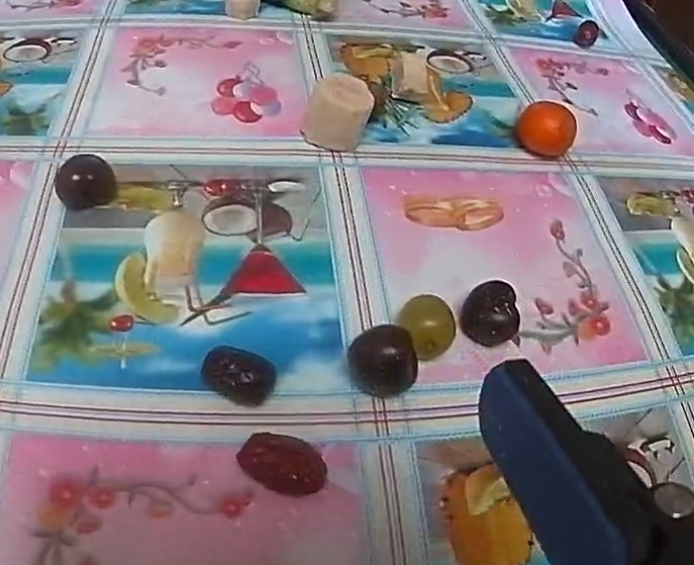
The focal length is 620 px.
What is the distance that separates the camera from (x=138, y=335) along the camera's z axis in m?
0.231

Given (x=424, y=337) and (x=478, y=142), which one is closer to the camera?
(x=424, y=337)

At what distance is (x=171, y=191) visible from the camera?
28.3 centimetres

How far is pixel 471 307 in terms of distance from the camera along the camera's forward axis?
252 millimetres

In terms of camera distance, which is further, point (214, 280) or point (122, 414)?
point (214, 280)

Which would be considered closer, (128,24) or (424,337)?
(424,337)

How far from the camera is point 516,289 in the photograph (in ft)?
0.918

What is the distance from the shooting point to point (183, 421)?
0.212 m

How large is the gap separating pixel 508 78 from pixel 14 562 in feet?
1.307

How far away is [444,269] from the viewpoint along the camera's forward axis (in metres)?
0.281

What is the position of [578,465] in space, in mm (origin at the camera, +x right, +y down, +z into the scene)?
(35, 28, 86)

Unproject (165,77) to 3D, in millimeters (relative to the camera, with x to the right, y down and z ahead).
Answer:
(-107, -122, 345)

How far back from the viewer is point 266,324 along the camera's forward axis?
0.246 metres

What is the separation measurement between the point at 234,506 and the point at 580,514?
0.458 feet

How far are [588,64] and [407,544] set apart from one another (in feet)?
1.288

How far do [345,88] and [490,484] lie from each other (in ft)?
0.658

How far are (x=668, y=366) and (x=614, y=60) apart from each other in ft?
0.986

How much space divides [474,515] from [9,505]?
0.158 metres

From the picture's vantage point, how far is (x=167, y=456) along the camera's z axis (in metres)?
0.203

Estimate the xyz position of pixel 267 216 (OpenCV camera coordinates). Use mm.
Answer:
(-37, -30, 284)

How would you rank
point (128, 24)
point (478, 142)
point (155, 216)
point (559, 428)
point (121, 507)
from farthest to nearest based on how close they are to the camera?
1. point (128, 24)
2. point (478, 142)
3. point (155, 216)
4. point (121, 507)
5. point (559, 428)

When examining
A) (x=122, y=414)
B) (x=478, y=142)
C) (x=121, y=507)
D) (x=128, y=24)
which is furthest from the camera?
(x=128, y=24)

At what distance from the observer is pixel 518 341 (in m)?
0.262
